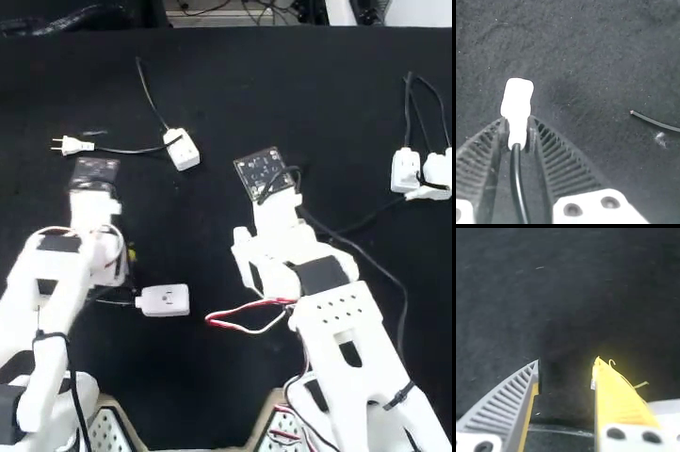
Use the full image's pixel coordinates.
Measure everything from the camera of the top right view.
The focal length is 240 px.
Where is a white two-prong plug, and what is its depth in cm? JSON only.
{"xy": [516, 99], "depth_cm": 13.8}
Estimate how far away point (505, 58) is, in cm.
18.4
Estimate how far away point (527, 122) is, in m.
0.131
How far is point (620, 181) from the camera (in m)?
0.179
